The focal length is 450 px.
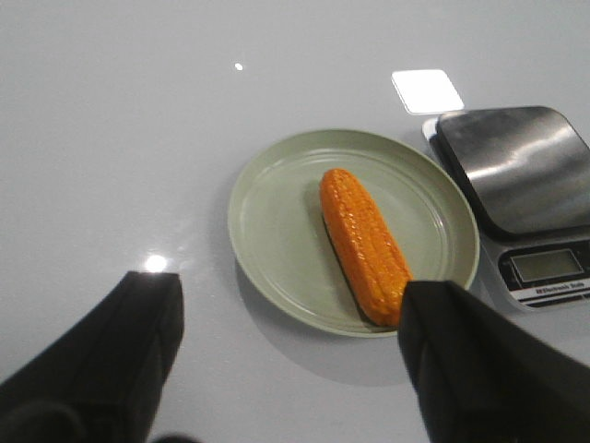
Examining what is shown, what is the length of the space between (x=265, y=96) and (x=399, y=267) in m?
0.246

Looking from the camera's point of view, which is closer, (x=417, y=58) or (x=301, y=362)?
(x=301, y=362)

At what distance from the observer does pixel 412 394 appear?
0.998 ft

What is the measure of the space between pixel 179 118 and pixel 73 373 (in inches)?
15.21

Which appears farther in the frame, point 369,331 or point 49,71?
point 49,71

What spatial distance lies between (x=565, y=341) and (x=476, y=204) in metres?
0.119

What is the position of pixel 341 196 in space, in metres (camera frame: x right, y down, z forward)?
(0.035, -0.004, 0.344)

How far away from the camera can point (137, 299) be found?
9.7 centimetres

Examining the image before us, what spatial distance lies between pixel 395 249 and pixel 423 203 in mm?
91

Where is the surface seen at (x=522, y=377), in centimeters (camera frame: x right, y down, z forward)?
(3.7, 2.9, 7.4)

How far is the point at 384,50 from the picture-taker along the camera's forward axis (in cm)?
54.7

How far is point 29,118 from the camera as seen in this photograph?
419 millimetres

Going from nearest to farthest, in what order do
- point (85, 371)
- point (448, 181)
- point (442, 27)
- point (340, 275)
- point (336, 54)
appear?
point (85, 371), point (340, 275), point (448, 181), point (336, 54), point (442, 27)

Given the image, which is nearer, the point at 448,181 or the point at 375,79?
the point at 448,181

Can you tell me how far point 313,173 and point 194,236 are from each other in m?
0.118

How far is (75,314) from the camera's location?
12.31 inches

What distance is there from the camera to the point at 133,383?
75 millimetres

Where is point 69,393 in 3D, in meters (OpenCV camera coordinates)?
(-0.035, 0.030, 0.071)

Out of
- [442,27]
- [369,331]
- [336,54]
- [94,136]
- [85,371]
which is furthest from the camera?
[442,27]

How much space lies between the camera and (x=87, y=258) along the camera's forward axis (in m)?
0.339

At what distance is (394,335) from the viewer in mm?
297

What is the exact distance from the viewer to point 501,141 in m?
0.413

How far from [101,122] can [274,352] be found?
26.8 centimetres
